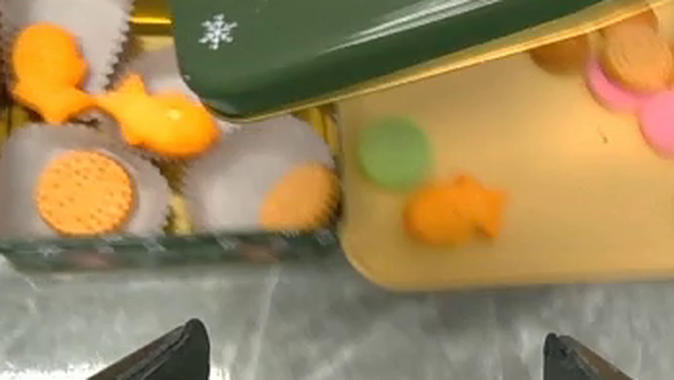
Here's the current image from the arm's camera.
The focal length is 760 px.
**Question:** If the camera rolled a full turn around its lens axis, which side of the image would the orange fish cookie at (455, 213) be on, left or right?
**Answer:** right

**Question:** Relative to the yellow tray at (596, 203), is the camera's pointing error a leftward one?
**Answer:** yes

